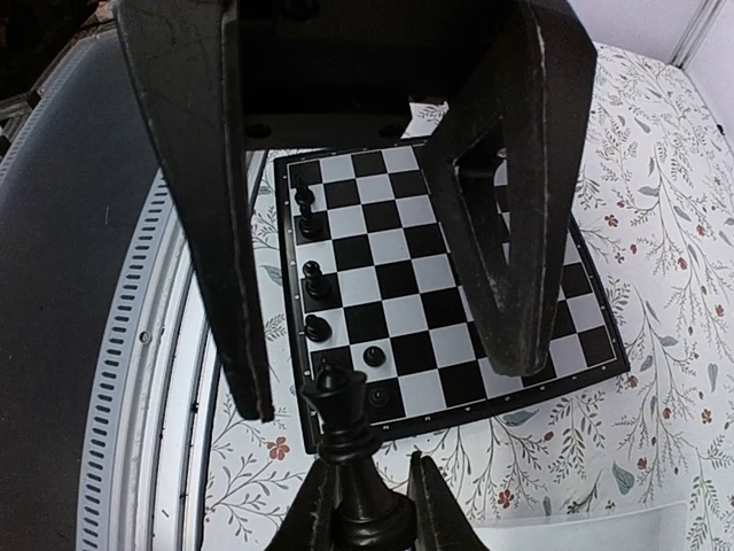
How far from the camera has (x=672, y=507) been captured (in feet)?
0.787

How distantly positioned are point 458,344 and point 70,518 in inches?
15.49

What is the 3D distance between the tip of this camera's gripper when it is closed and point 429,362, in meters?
0.206

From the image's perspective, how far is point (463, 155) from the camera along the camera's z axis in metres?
0.104

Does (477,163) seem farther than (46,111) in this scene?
No

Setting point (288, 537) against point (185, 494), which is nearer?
point (288, 537)

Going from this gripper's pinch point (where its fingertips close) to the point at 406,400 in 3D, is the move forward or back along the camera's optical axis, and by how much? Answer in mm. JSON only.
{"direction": "forward", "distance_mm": 188}

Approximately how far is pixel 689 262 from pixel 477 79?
43.1cm

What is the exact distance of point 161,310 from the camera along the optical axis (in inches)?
12.83

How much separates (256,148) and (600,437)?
33.9 cm

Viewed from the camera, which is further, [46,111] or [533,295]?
[46,111]

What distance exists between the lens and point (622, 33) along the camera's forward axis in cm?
54.9

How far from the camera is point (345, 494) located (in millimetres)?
68

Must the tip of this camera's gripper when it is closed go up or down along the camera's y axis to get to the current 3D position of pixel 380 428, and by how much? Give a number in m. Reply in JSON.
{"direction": "down", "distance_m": 0.063}

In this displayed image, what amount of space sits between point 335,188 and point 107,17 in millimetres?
783

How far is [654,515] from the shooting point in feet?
0.785

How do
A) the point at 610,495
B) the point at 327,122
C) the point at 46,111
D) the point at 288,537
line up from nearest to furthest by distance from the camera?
the point at 288,537 → the point at 327,122 → the point at 610,495 → the point at 46,111

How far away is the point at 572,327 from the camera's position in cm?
30.2

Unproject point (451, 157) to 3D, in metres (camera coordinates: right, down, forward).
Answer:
(0.024, -0.034, 0.110)

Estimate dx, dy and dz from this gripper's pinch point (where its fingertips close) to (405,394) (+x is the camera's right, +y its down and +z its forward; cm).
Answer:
(2.6, 3.9, 19.0)

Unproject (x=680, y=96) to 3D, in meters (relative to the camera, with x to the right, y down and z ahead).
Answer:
(0.540, -0.304, 0.479)

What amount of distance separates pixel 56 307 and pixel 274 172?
281 mm

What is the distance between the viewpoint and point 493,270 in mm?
96

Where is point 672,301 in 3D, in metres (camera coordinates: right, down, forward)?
(0.322, 0.030, 0.327)

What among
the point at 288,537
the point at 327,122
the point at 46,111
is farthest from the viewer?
the point at 46,111

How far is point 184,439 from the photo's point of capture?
0.922 ft

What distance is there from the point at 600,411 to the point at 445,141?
298 mm
